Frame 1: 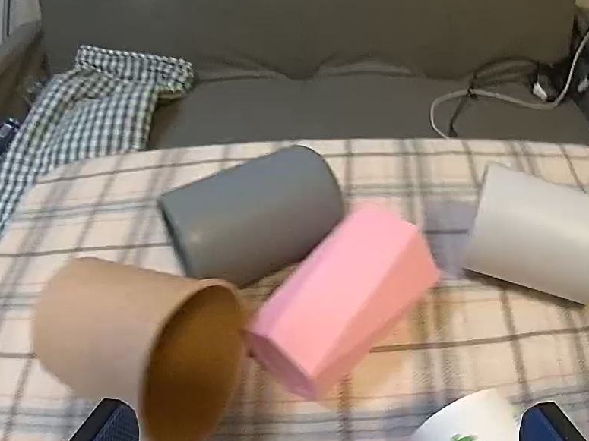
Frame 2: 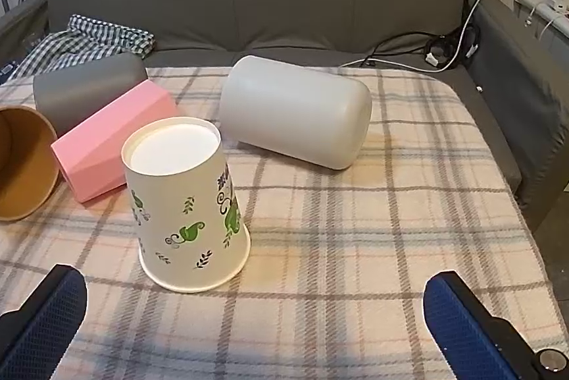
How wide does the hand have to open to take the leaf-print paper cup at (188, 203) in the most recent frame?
About 0.055 m

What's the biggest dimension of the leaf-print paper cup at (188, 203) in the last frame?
About 0.101 m

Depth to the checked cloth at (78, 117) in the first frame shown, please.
About 0.707 m

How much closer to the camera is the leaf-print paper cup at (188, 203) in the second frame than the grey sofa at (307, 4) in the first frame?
0.602 m

